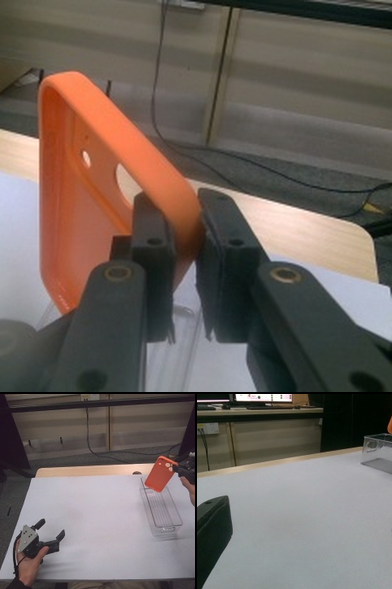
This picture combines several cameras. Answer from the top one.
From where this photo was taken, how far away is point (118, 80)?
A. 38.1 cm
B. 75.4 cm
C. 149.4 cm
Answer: C
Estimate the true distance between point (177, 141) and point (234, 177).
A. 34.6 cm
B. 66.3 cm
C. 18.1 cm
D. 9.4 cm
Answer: A
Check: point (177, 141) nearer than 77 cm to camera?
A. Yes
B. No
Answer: B
